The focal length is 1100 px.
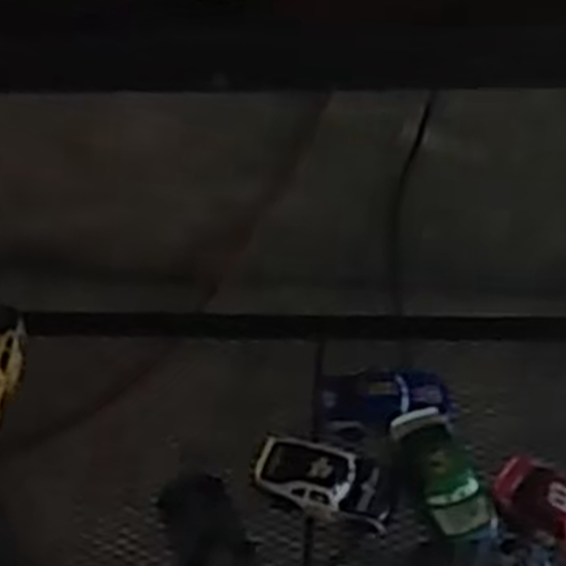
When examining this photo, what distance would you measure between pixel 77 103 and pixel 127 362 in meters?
0.212

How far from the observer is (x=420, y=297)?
2.181 feet

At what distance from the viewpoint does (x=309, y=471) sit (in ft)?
1.788

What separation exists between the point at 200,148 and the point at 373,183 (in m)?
0.096

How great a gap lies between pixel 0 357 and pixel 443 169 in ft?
0.859

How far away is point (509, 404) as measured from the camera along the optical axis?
72.6cm

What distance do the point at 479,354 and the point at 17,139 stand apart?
313 mm

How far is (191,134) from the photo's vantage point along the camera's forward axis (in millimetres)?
585

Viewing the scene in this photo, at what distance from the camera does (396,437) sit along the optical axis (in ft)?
1.839

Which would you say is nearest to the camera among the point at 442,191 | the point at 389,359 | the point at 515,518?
the point at 515,518

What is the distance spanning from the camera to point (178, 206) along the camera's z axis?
61.8 cm

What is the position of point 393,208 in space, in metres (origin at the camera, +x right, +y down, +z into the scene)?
(0.061, -0.041, 0.605)

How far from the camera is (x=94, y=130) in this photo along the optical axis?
0.592 m

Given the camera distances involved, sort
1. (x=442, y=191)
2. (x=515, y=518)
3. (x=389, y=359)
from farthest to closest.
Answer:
1. (x=389, y=359)
2. (x=442, y=191)
3. (x=515, y=518)

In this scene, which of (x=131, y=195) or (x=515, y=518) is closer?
(x=515, y=518)

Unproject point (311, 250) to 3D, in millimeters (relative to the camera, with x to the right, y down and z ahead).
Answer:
(16, -19, 644)

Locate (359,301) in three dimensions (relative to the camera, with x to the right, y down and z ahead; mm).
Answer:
(47, 12, 670)

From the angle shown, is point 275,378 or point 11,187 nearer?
point 11,187

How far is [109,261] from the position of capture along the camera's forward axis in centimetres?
65.3

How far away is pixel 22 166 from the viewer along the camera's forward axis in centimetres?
61.2

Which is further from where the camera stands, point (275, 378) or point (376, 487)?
point (275, 378)

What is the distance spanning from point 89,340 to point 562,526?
33.8cm

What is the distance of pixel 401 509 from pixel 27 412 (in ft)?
1.079
